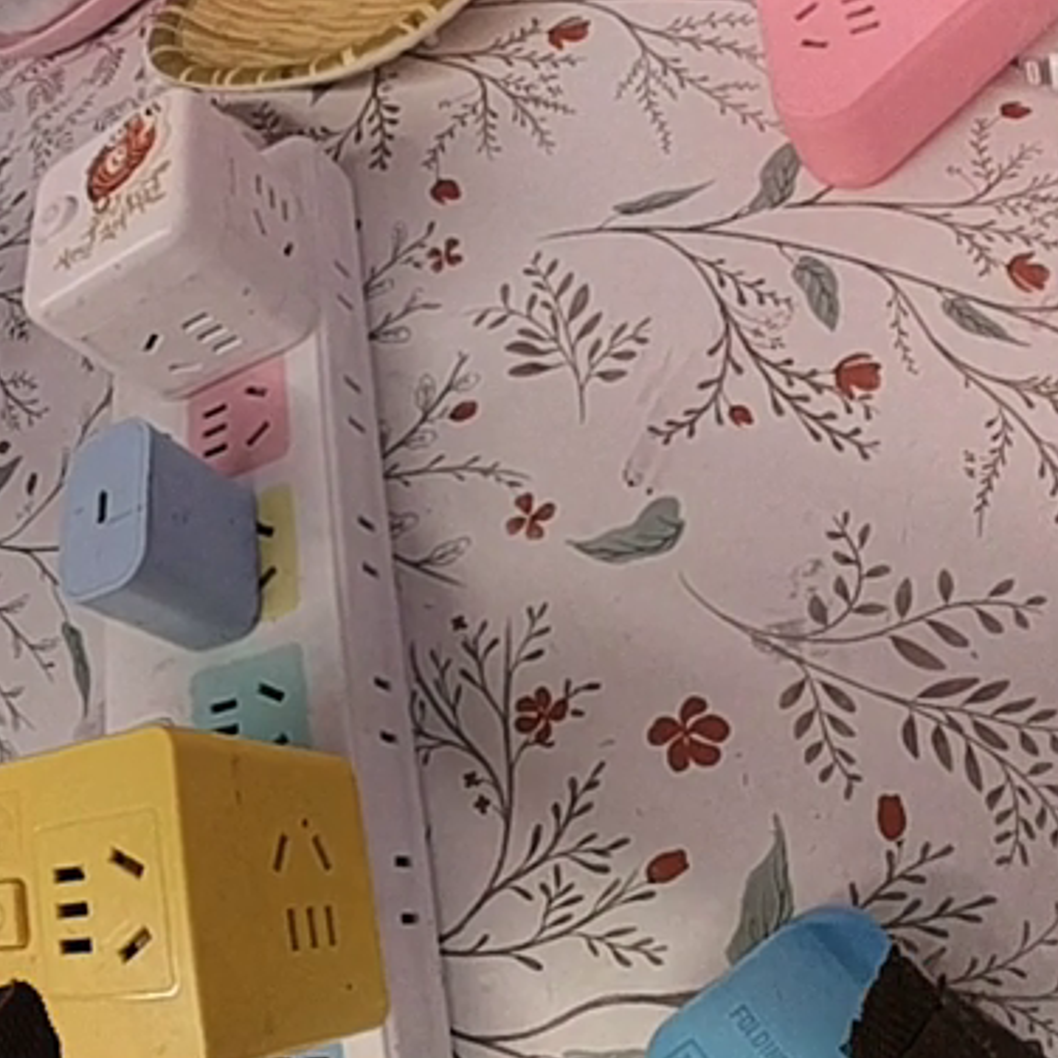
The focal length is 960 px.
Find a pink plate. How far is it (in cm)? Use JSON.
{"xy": [77, 23], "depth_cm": 41.9}
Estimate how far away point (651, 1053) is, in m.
0.17
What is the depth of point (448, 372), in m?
0.26
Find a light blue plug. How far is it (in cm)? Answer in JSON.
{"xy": [156, 533], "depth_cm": 19.7}
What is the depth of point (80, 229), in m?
0.22
